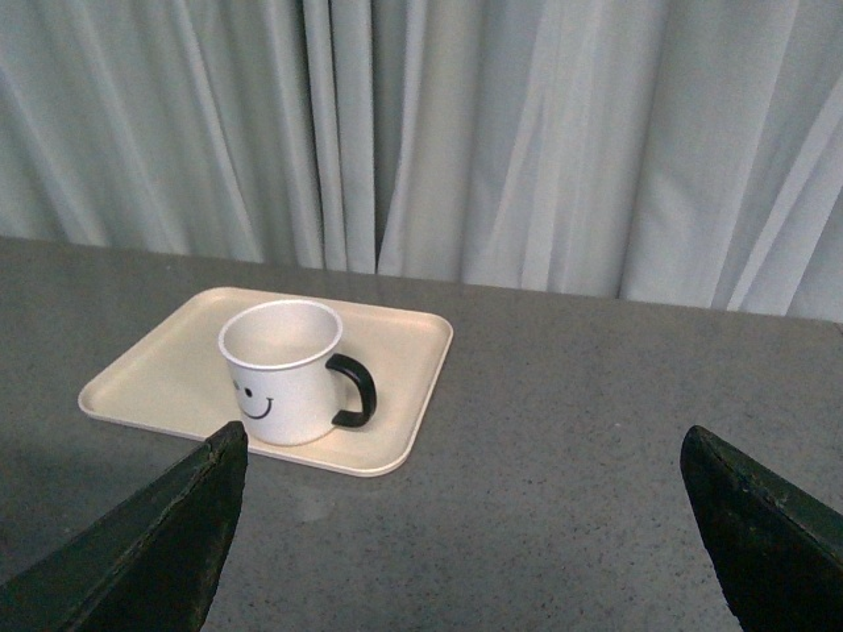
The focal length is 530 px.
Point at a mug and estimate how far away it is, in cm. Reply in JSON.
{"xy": [279, 342], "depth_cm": 46.8}
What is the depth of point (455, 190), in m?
0.610
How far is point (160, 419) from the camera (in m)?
0.456
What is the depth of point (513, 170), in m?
0.541
